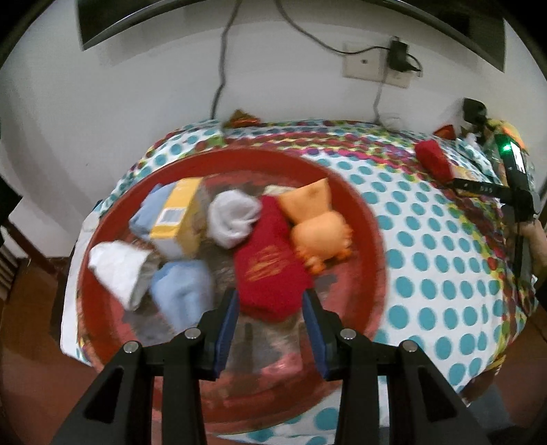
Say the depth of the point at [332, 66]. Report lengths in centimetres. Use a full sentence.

The point at [332, 66] appears at a camera distance of 34.6 centimetres.

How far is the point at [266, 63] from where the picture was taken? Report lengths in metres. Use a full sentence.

The point at [266, 63] sits 0.344 metres from the camera.

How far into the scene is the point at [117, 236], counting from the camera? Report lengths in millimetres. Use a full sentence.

The distance between the lens and the point at [117, 236] is 229 millimetres.

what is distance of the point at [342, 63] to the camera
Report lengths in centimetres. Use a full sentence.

In this image, the depth of the point at [342, 63] is roughly 33.8 centimetres.

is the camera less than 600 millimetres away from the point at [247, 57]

yes

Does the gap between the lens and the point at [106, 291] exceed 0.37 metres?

no

